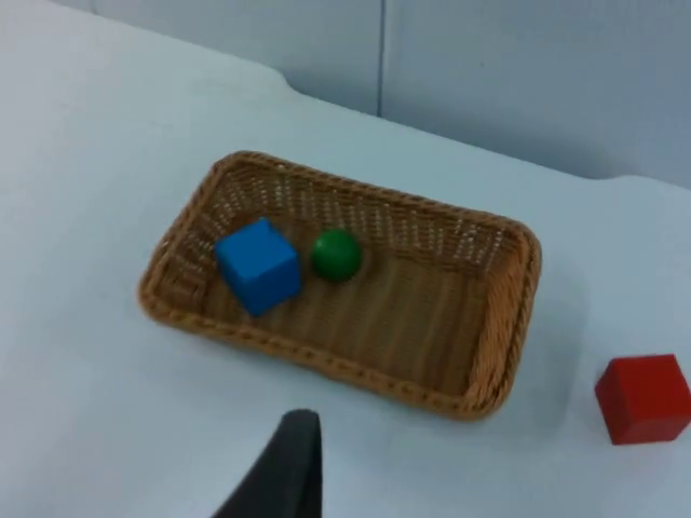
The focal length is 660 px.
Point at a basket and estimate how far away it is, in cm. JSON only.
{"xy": [323, 362], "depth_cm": 46.2}
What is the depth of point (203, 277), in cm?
56.2
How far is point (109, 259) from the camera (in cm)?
59.8
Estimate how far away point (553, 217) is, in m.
0.63
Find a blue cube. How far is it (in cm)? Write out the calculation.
Position in the image: (259, 266)
Edges: (240, 229), (281, 302)
Span in the image = sqrt((281 - 240)^2 + (302 - 229)^2) = 84 px
True span: about 7.1 cm
Depth = focal length * true span / span in the image = 660 * 7.1 / 84 = 55.8 cm
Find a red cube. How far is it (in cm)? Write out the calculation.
Position in the image: (646, 399)
Edges: (640, 357), (646, 443)
Span in the image = sqrt((646 - 640)^2 + (443 - 357)^2) = 86 px
True span: about 6.3 cm
Depth = focal length * true span / span in the image = 660 * 6.3 / 86 = 48.3 cm
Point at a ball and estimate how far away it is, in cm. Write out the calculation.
Position in the image: (337, 254)
Edges: (335, 229), (335, 282)
Span in the image = 282 - 229 = 53 px
True span: about 4.5 cm
Depth = focal length * true span / span in the image = 660 * 4.5 / 53 = 56.0 cm
